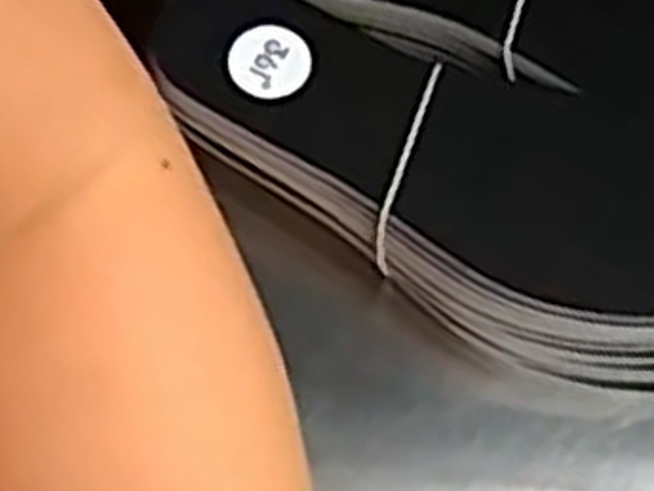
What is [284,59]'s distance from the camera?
17.64 inches

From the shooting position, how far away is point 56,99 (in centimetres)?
26.8

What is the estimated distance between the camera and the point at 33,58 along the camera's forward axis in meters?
0.263

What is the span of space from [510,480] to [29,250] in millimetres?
233

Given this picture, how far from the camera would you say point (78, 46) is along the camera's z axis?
0.273 m

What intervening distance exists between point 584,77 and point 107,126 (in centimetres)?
21.9

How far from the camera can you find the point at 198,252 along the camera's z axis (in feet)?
0.931

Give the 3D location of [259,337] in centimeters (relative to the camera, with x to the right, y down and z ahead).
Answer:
(-1.4, 1.9, 29.0)

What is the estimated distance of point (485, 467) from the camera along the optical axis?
45.9 cm

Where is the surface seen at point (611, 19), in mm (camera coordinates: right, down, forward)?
(95, -75, 457)

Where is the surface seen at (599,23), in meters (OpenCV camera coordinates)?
(0.091, -0.074, 0.455)

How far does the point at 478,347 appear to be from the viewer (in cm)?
46.2

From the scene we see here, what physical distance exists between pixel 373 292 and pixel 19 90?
247mm

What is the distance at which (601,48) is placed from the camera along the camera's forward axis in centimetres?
45.2

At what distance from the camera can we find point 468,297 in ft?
1.425
